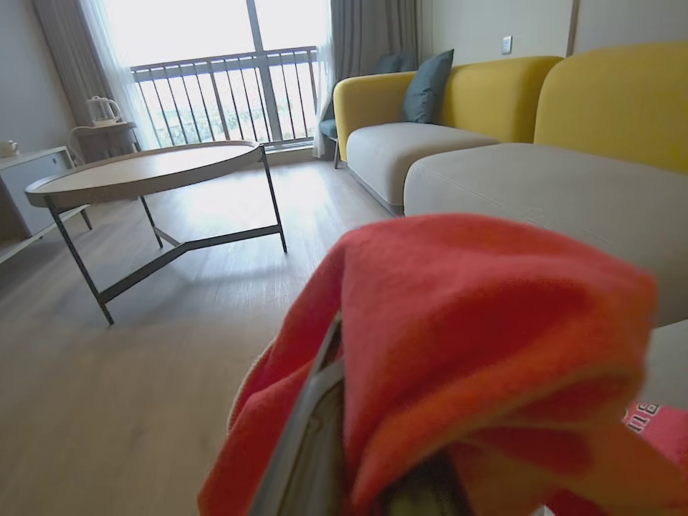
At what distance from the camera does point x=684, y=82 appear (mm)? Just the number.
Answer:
887
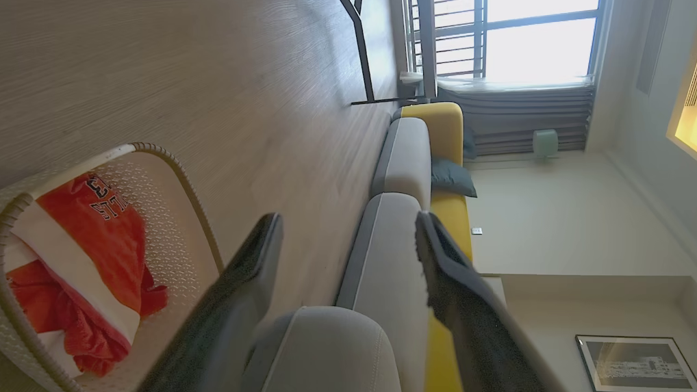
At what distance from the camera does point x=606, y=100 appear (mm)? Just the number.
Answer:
3352
